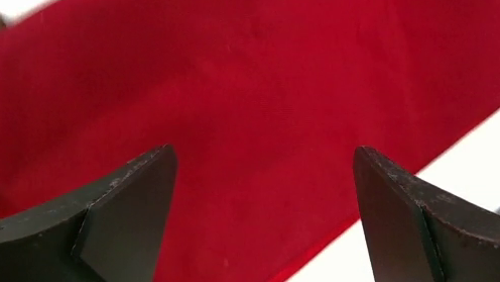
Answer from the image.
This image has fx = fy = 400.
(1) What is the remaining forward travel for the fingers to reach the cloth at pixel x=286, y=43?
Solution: approximately 8.8 cm
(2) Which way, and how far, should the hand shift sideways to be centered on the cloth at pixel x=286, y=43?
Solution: 1.1 cm right
